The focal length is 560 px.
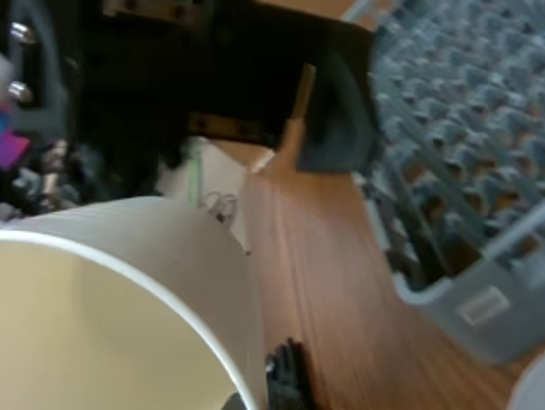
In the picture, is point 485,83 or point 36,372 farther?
point 485,83

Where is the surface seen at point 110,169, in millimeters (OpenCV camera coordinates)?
(-71, -15, 243)

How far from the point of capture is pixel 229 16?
230 mm

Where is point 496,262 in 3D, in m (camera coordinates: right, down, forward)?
(0.151, 0.039, 0.377)

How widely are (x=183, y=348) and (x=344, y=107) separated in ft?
0.351

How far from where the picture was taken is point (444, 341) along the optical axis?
49.2 centimetres

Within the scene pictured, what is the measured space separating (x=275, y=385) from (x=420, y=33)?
47.9cm

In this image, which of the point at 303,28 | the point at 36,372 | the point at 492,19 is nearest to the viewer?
the point at 36,372

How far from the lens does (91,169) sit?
0.242 metres

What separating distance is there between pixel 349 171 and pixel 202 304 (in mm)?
121

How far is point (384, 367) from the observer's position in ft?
1.734

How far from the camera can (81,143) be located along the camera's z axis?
237mm

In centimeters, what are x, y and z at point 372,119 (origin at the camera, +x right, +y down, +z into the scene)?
(3.4, -2.9, 19.1)

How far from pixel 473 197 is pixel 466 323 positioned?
171 millimetres

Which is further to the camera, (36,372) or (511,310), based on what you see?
(511,310)

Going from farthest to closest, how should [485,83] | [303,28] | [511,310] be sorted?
[485,83]
[511,310]
[303,28]

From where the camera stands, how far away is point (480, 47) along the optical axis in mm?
631

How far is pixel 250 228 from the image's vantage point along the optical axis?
88.5 cm

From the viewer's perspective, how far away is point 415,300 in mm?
402

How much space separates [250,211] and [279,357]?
1.112ft

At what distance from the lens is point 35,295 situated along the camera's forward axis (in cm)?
13.4

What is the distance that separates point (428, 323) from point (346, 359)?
102mm
